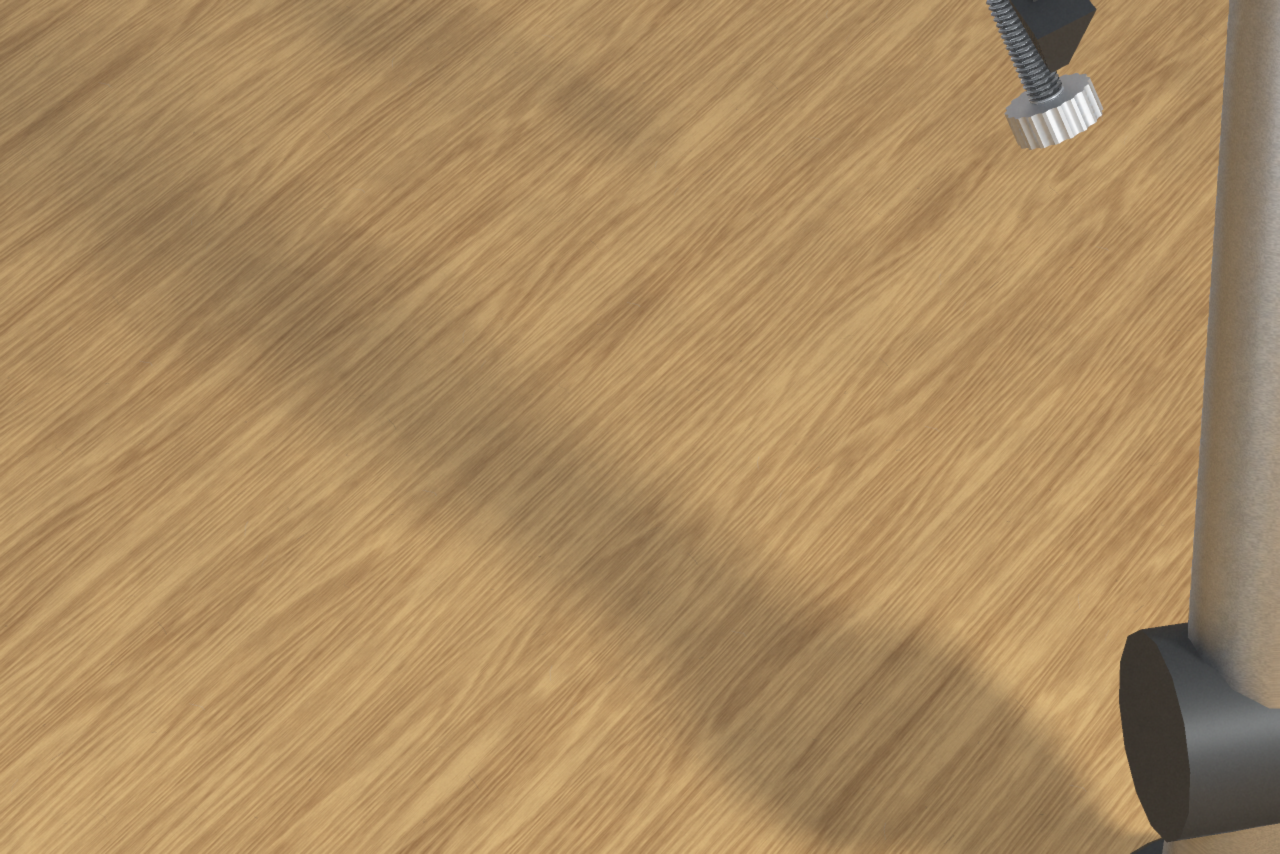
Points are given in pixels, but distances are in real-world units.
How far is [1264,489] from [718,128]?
79.7 cm

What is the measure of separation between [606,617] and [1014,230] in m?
0.42

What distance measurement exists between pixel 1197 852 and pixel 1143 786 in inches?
1.54

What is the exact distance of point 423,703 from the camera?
184.2cm

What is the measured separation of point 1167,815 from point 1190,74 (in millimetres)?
809

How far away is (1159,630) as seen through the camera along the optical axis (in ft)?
5.20

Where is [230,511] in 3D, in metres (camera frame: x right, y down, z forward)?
(-0.223, 0.046, 1.956)

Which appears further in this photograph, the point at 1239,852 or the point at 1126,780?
the point at 1126,780

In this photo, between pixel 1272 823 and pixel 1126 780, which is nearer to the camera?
pixel 1272 823

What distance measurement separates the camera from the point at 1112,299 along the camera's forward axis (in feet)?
6.90

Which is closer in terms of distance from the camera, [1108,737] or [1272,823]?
[1272,823]

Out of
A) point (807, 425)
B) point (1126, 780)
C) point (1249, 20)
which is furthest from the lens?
point (807, 425)

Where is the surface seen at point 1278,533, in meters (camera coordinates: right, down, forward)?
(0.268, 0.045, 1.503)

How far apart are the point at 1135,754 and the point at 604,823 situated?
292 millimetres

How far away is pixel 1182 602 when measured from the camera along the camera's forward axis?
190.3 cm

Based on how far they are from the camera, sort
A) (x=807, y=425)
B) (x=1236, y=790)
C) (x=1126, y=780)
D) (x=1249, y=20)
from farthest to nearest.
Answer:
(x=807, y=425) → (x=1126, y=780) → (x=1236, y=790) → (x=1249, y=20)

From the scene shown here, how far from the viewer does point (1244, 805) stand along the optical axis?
155.9 centimetres

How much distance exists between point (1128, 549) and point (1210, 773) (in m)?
0.40

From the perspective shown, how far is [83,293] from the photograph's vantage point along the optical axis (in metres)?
2.10

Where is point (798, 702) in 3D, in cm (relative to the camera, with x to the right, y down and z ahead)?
(8.2, 14.2, 184.4)

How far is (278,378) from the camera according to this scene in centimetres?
204.3

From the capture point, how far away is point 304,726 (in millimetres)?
1829

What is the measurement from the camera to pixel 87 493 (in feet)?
6.45
